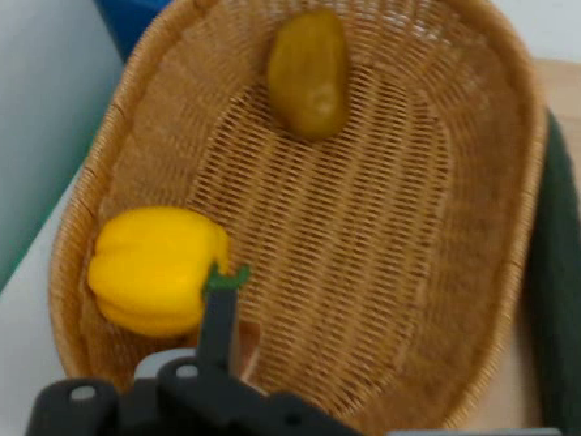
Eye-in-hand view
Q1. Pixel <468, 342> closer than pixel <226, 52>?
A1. yep

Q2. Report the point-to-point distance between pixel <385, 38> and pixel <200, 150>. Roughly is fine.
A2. 158 millimeters

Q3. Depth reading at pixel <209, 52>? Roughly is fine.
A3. 562 millimeters

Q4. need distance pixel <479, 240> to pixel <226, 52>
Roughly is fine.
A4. 224 millimeters

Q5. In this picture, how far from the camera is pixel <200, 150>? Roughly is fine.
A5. 556 millimeters

